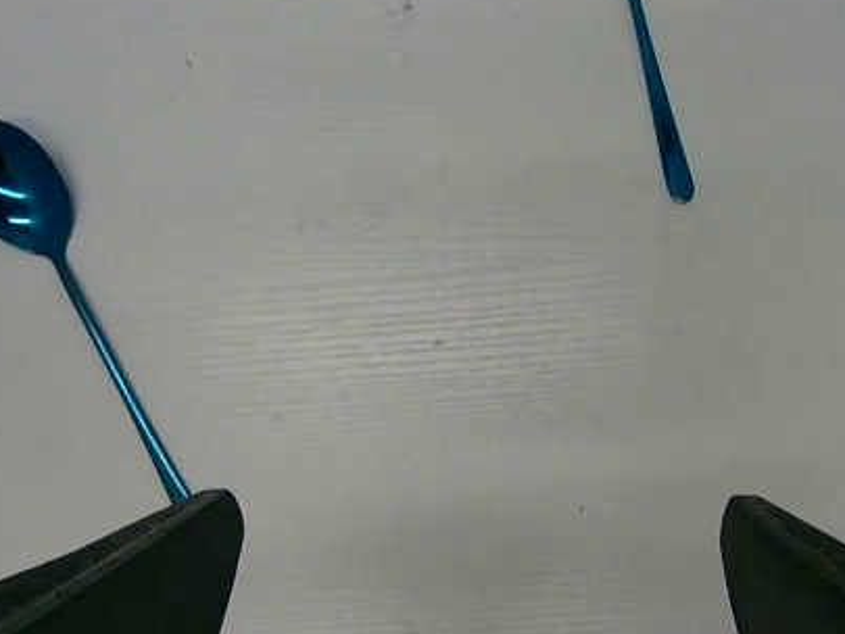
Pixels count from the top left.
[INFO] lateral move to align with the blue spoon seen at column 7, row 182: 7.5 inches left
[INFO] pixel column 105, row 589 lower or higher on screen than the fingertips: lower
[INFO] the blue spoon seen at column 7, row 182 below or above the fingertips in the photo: above
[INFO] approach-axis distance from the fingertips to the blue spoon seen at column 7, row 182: 7.3 inches
